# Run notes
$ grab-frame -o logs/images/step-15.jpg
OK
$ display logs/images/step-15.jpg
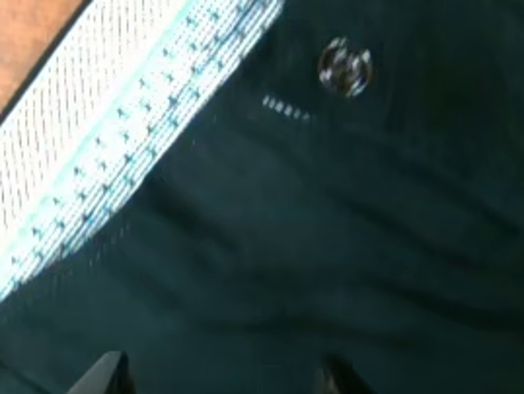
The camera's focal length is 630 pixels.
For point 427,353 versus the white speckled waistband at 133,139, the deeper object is point 427,353.
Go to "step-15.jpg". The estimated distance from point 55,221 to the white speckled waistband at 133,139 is 3.1 centimeters.
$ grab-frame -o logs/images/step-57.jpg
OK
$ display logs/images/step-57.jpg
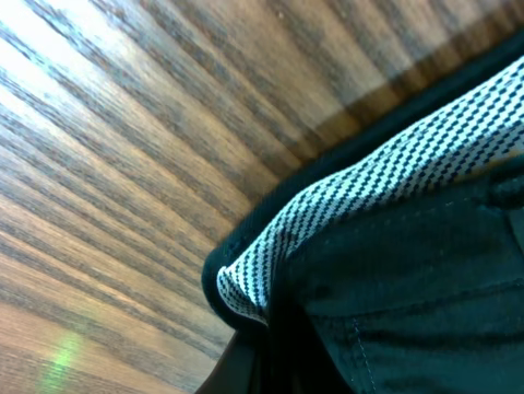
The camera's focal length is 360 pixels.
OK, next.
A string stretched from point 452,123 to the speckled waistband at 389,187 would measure 1.7 centimeters.
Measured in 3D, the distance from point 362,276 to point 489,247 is 3.0 centimeters.
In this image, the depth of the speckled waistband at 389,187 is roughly 7.1 centimeters.
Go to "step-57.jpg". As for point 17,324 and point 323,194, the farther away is point 17,324.
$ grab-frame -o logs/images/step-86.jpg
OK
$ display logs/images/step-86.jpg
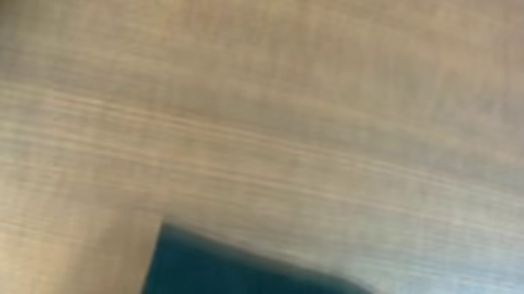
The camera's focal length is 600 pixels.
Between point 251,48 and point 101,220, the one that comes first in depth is point 101,220.
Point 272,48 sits 25.2 centimeters from the camera.
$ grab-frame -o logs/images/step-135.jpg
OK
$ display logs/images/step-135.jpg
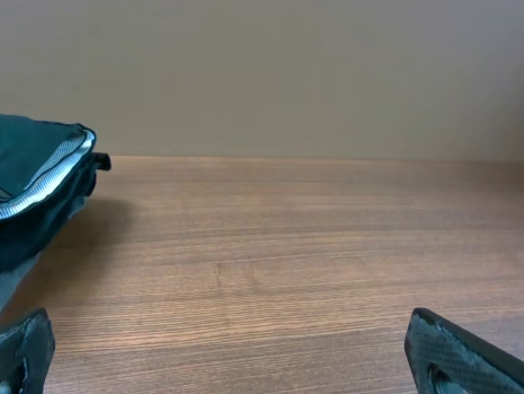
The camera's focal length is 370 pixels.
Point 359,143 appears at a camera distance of 68.7 centimeters.
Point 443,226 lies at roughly 52.5 centimeters from the camera.
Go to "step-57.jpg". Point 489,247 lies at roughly 7.8 centimeters from the camera.
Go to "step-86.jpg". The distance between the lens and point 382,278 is 24.5 centimeters.
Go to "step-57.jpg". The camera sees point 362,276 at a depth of 8.5 centimeters.
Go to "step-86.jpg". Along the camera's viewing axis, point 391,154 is 26.4 centimeters out.
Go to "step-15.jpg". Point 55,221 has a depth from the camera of 17.3 centimeters.
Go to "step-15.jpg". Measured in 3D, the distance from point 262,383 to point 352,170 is 7.1 centimeters.
